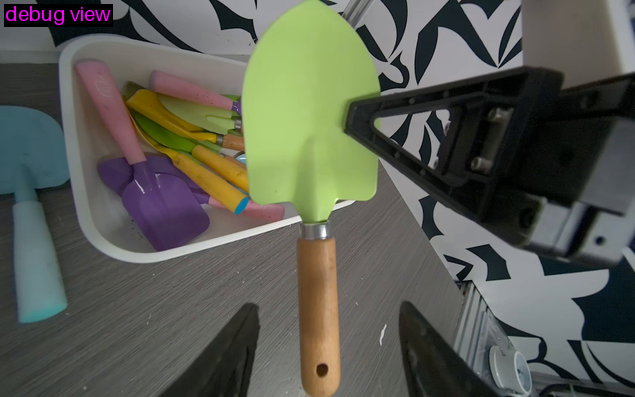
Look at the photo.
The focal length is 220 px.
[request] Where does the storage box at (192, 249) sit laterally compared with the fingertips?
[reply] Left 13.0 centimetres
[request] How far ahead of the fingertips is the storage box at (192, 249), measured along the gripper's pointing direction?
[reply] 10.9 centimetres
